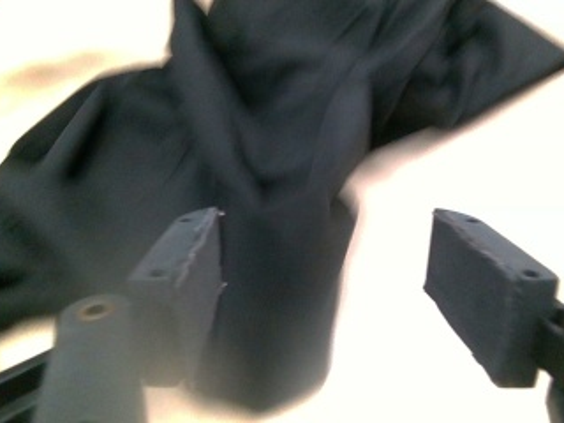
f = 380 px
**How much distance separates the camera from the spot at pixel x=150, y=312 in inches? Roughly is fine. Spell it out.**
Three inches.

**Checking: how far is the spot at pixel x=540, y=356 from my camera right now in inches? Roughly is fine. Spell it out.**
Three inches.

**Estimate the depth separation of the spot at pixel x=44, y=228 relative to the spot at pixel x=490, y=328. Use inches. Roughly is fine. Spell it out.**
Six inches.

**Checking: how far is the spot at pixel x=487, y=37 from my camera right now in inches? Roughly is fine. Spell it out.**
Eleven inches.

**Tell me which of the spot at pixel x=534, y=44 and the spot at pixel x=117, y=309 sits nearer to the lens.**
The spot at pixel x=117, y=309.

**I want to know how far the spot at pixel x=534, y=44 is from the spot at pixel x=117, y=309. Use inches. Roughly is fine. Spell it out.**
Twelve inches.

